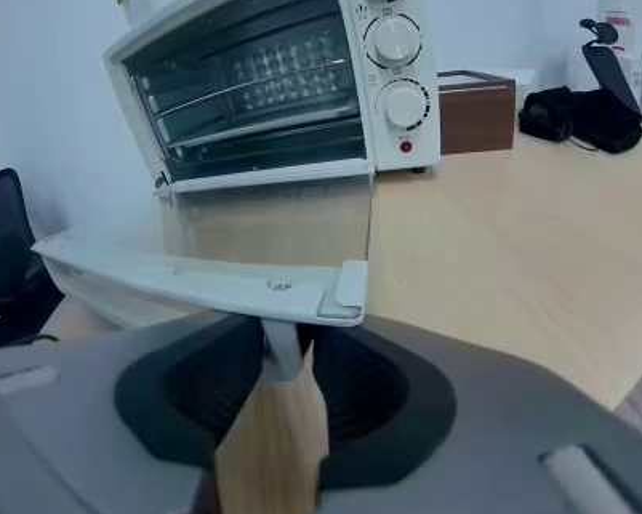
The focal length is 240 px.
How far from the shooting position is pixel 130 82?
22.4 cm

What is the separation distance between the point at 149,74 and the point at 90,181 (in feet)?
3.57

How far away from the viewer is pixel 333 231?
9.09 inches

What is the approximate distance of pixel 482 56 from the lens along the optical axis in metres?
0.66

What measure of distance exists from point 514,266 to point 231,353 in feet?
0.61

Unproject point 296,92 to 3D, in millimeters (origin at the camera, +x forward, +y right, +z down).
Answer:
(408, -43, -329)

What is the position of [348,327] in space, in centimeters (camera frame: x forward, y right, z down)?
(9.7, 1.1, 2.8)

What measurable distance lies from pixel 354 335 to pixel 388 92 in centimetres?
21.3

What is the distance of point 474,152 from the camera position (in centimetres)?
28.7

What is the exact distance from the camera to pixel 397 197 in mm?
248

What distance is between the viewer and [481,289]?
0.503 ft

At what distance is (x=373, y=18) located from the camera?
144 millimetres

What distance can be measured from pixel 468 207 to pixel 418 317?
130mm

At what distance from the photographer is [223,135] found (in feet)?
0.92

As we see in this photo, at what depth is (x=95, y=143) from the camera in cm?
74.8

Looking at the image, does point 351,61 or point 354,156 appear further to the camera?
point 354,156

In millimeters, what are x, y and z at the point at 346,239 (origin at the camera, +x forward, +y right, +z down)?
(220, 23, -15)

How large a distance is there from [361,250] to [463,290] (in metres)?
0.08

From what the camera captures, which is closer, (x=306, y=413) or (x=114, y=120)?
(x=306, y=413)

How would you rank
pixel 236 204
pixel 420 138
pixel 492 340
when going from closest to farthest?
pixel 492 340
pixel 420 138
pixel 236 204

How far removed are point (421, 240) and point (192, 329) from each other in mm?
176

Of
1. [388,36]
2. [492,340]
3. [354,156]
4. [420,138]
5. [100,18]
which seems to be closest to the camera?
[492,340]
